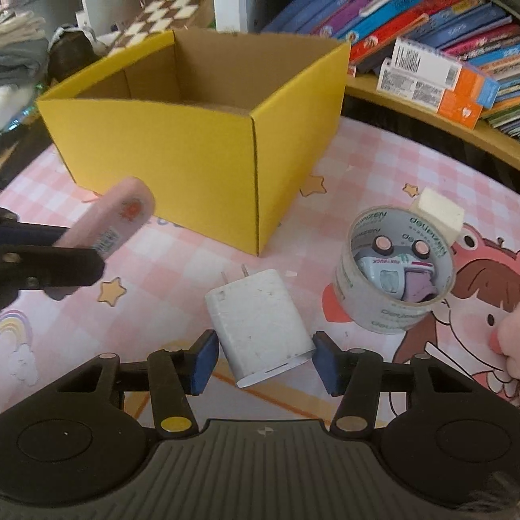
**Question:** Does sliding the box seen at (421, 60) across to the white rectangular two-pin plug charger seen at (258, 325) bring it closer to the camera or take it farther from the camera?
**Answer:** Closer

**Question:** right or left: where does the box seen at (421, 60) have to go to get to the white rectangular two-pin plug charger?
**Answer:** Left

**Question:** Is the white rectangular two-pin plug charger narrow enough to fit between the fingers when they open to 6 cm? (yes/no)
**Answer:** Yes

**Question:** To put the box seen at (421, 60) at the white rectangular two-pin plug charger, which way in the frame must it move? Answer with up or down.
**Answer:** Down

